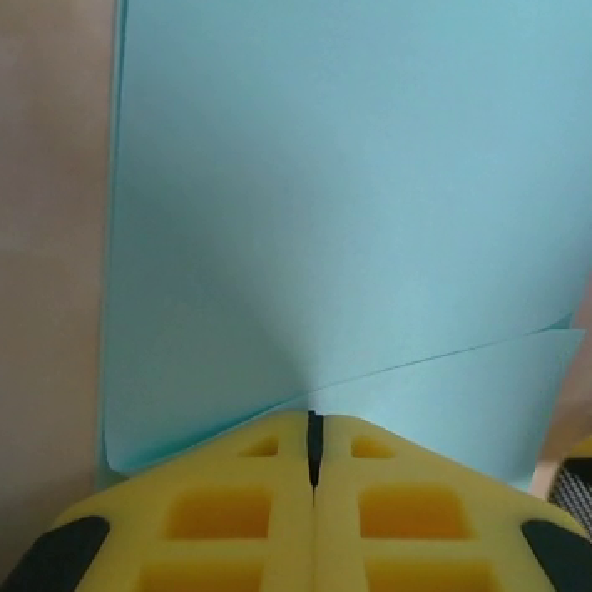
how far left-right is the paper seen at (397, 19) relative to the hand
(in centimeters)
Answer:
Looks like 1.0 cm to the right.
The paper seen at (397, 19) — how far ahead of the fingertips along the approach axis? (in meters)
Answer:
0.015 m forward.
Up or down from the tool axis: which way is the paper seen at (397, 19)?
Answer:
Go up.
